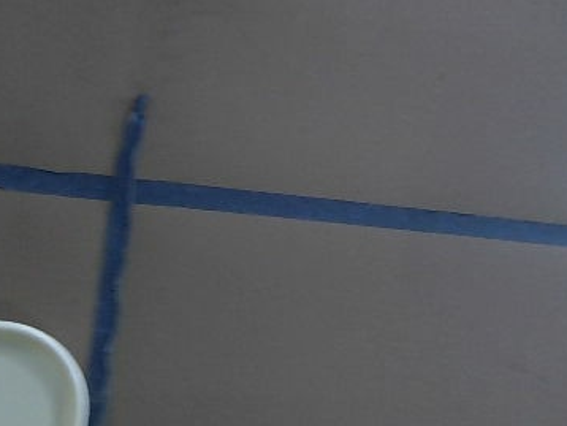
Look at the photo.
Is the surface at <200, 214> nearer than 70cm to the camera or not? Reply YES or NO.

YES.

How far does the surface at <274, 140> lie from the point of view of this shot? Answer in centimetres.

It's 31.1cm away.

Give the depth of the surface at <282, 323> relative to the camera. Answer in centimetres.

I'd say 31.0cm.

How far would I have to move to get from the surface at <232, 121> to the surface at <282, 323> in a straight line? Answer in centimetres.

approx 8.8cm

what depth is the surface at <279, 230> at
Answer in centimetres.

Close to 31.1cm.

